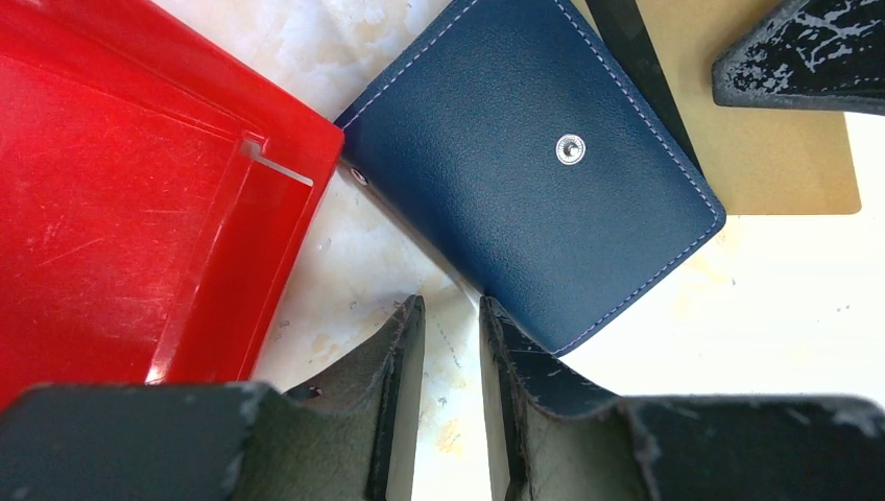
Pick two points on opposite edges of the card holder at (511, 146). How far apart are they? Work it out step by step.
Real size ≈ 10.6 cm
Edges: (420, 37), (640, 294)
Apparent size = √((640 - 420)² + (294 - 37)²) = 338 px
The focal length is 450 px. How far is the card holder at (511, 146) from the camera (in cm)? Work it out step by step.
Depth = focal length × real size / apparent size = 450 × 10.6 / 338 = 14.1 cm
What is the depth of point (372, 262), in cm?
14.9
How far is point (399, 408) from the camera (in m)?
0.11
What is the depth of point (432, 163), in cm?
13.4
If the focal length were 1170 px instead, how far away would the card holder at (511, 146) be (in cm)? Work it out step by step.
Depth = focal length × real size / apparent size = 1170 × 10.6 / 338 = 36.7 cm
